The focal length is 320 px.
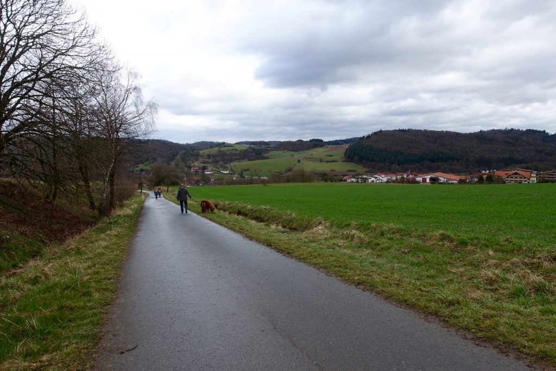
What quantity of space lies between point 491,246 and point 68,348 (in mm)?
8637

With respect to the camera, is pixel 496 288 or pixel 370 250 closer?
pixel 496 288

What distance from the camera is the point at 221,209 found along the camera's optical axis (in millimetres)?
27016

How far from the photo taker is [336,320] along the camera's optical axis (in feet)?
14.2

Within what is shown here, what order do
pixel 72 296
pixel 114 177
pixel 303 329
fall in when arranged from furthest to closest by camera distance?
pixel 114 177, pixel 72 296, pixel 303 329

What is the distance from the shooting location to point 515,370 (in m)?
3.05

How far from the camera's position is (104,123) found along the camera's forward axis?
45.3ft

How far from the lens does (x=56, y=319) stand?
448 cm

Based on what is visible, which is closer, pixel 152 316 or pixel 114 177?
pixel 152 316

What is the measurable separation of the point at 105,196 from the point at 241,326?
1841 centimetres

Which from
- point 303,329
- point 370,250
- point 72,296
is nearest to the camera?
point 303,329

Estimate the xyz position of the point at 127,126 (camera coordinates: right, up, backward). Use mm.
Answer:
(-9506, 3699, -20297)

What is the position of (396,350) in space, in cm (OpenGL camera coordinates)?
(128, -179, -349)

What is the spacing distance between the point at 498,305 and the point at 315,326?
279 cm

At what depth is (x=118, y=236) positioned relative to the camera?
1259cm

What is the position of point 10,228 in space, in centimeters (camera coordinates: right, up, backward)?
(-925, -150, -1111)

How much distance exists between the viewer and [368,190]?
43594mm

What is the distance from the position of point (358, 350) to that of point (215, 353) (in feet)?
5.14

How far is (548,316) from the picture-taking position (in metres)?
4.24

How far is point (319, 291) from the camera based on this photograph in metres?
5.51

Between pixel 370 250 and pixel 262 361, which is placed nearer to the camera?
pixel 262 361

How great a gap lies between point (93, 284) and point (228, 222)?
9.69 meters

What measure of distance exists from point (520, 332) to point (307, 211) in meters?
15.9
